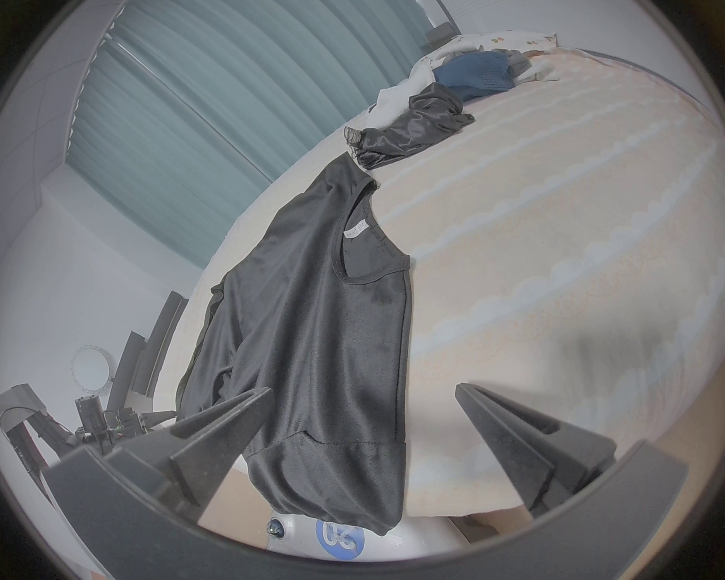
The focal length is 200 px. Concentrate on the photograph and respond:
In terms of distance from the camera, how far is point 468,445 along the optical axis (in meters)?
0.080

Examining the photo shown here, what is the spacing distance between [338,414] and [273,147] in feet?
5.908

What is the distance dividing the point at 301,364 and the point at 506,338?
0.162 metres

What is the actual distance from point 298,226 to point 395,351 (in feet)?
0.999

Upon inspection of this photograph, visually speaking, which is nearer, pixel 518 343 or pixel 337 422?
pixel 518 343

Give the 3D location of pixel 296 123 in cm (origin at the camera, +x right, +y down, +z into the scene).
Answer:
(-48.1, -121.9, 116.8)

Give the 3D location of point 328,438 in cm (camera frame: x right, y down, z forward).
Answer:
(-2.3, 10.2, 11.8)

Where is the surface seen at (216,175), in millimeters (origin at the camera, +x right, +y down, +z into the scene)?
(-1281, -1004, 1362)

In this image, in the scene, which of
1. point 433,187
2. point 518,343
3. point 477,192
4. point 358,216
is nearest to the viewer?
point 518,343

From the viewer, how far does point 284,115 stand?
1106 mm

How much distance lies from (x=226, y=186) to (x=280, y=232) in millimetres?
1707

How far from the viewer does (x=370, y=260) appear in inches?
7.52

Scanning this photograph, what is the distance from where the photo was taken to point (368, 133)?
29.7 centimetres

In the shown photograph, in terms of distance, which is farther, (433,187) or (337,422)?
(433,187)

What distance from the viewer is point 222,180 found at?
1406mm

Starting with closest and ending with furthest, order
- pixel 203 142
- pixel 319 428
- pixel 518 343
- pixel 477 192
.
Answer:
pixel 518 343 → pixel 319 428 → pixel 477 192 → pixel 203 142

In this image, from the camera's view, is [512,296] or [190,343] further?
[190,343]

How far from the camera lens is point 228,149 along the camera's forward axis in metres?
1.212

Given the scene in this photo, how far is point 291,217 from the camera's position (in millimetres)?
367

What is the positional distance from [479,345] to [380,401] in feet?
0.227

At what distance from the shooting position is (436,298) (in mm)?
135

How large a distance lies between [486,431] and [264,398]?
9.7cm

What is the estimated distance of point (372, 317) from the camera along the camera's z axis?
157 millimetres
